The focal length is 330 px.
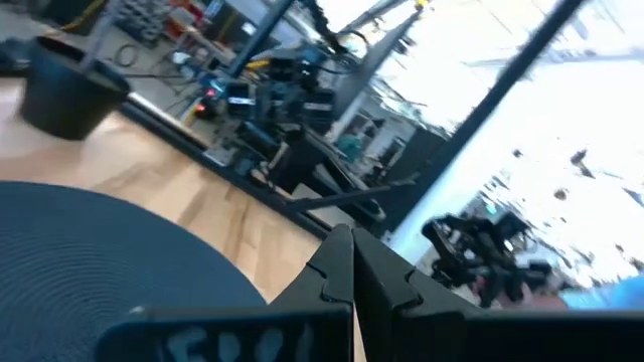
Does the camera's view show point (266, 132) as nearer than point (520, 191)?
Yes

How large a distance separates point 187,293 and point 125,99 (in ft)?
0.995

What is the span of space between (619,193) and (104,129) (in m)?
3.642

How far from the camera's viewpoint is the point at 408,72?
354.2 cm

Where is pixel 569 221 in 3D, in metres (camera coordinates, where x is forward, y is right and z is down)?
(2.894, 2.192, 0.337)

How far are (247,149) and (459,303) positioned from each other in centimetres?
67.5

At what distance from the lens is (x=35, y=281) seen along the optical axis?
252 mm

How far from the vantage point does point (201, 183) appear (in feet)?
1.966

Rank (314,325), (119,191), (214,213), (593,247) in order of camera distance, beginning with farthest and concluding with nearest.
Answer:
(593,247) → (214,213) → (119,191) → (314,325)

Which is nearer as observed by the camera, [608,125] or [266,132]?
[266,132]

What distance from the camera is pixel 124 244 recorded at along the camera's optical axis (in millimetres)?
344

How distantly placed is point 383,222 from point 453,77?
3.210 metres

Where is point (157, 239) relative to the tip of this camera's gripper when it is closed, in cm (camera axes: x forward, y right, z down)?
(27.6, -20.9, 4.7)

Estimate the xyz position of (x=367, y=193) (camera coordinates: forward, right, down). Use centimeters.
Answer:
(75.4, 9.9, 2.2)

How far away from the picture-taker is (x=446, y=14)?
3.361 m

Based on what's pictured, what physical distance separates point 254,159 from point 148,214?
320 millimetres

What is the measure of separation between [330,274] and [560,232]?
3.583 m

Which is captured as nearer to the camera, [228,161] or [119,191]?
[119,191]

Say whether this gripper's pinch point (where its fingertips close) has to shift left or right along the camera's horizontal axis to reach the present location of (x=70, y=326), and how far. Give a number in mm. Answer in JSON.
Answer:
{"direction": "left", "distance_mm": 200}

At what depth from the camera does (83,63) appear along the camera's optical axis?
0.435m

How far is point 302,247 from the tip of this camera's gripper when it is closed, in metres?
0.552

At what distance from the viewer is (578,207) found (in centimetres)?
287.5

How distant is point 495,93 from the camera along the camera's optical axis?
69.6 centimetres

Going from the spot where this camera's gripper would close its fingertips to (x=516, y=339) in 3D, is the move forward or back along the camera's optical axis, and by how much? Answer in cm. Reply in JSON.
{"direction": "back", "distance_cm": 7.3}

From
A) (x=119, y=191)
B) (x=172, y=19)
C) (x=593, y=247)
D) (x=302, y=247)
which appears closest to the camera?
(x=119, y=191)

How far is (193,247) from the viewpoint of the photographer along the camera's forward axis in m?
0.417

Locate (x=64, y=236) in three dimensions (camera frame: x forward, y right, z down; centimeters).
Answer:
(30.3, -24.5, 5.0)
